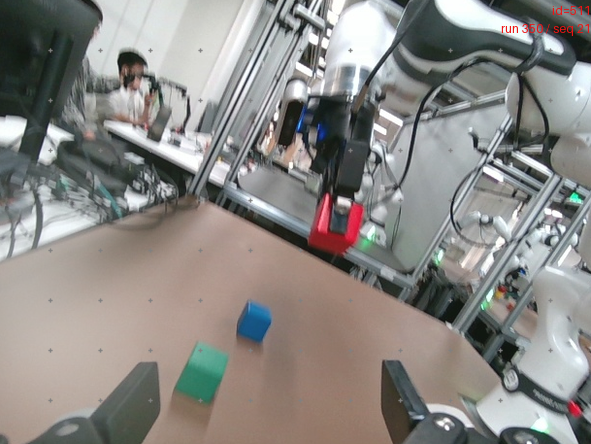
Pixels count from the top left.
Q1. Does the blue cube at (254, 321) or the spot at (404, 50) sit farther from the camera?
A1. The blue cube at (254, 321) is the more distant one.

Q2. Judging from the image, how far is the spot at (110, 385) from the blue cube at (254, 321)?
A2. About 11.0 inches, straight-line.

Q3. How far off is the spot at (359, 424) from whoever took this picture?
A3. Depth: 23.7 inches.

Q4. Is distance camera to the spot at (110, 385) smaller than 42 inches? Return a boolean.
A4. True

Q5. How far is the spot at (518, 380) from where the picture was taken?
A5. It's roughly 34.1 inches from the lens.

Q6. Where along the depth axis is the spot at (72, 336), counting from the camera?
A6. Close to 18.9 inches.

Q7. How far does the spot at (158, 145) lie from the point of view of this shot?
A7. 82.0 inches or so.

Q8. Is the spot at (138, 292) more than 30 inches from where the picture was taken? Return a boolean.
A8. False

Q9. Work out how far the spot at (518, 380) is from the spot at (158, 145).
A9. My estimate is 76.2 inches.

